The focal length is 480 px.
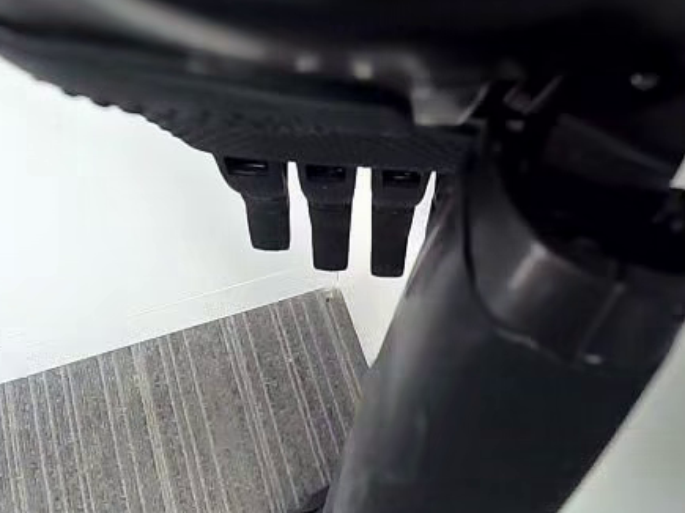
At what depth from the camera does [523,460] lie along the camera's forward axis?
61mm

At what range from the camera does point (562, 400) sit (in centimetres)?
5.7

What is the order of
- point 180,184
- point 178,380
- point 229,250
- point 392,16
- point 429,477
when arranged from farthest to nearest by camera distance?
point 178,380
point 229,250
point 180,184
point 429,477
point 392,16

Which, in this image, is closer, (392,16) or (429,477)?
(392,16)

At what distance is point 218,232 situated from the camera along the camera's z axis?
511 mm

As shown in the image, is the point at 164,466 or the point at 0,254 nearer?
the point at 0,254

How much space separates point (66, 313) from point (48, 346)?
3.04 inches

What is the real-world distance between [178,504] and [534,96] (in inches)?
26.04

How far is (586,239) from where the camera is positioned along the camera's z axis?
0.051m

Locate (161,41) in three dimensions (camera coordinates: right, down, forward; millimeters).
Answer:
(-18, -22, 53)

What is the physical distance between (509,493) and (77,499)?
0.676 meters

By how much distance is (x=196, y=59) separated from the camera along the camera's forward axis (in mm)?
53

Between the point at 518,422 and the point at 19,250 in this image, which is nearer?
the point at 518,422

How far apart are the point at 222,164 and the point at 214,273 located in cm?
50.1

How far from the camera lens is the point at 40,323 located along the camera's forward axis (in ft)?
1.828

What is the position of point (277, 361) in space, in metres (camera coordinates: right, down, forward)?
(-0.086, 0.143, 0.659)

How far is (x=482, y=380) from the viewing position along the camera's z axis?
0.060 m

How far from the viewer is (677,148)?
0.168 feet

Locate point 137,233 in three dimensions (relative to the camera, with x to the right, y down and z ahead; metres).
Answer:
(-0.186, -0.020, 0.469)

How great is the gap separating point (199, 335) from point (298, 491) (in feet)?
0.796

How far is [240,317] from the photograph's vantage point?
0.682 m

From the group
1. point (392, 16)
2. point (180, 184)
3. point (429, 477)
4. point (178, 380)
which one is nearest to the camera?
point (392, 16)
